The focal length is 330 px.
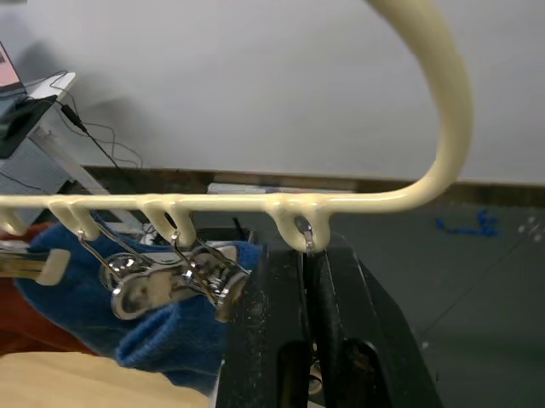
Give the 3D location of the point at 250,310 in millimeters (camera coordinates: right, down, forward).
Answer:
(-4, 21, 65)

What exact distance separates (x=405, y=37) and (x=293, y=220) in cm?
4.5

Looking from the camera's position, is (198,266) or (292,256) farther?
(198,266)

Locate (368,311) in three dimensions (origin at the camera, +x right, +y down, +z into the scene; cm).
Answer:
(1.8, 2.1, 6.3)

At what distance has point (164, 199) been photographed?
0.297ft

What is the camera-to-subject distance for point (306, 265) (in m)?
0.08

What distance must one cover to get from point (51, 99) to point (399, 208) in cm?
111.6

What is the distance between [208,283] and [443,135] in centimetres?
7.8

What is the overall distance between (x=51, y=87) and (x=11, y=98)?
14.5 centimetres

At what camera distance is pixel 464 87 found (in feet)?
0.22

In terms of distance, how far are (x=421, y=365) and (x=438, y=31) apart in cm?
6.3

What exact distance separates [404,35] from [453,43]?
1.0 cm

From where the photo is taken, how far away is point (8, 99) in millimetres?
994

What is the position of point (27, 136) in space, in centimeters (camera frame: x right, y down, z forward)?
(-65.7, -17.4, 88.0)

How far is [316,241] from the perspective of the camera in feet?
0.26

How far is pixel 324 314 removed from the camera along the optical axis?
0.07m

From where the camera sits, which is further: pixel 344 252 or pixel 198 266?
pixel 198 266

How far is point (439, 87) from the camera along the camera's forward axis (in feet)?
0.23

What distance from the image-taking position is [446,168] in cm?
7.3

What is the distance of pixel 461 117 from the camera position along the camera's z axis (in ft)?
0.23
